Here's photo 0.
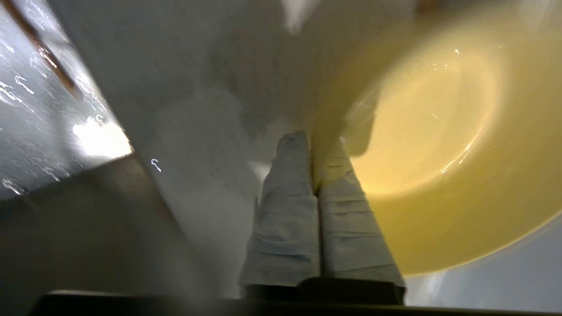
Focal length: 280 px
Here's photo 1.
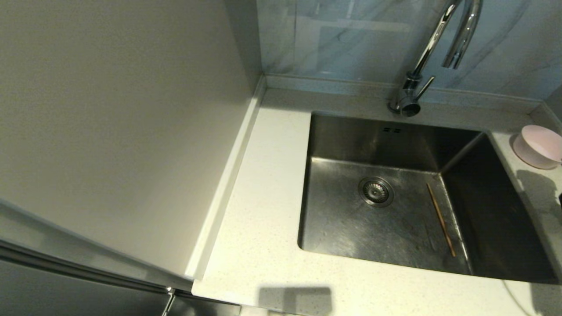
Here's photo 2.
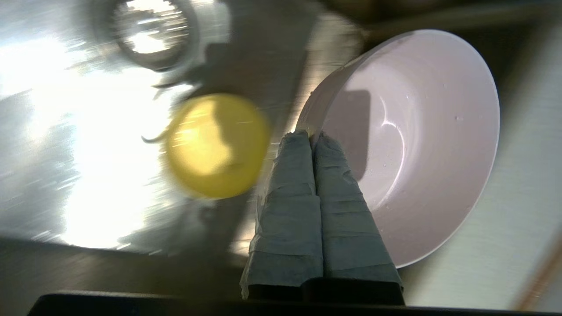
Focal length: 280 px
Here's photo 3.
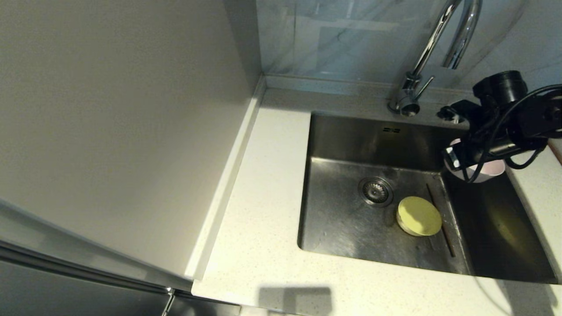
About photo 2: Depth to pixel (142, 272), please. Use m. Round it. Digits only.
0.35
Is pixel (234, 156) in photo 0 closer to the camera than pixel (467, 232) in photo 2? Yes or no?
Yes.
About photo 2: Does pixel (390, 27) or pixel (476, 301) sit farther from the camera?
pixel (390, 27)
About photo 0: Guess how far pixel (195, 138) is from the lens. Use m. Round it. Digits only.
0.14
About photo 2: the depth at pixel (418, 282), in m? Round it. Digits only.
0.23
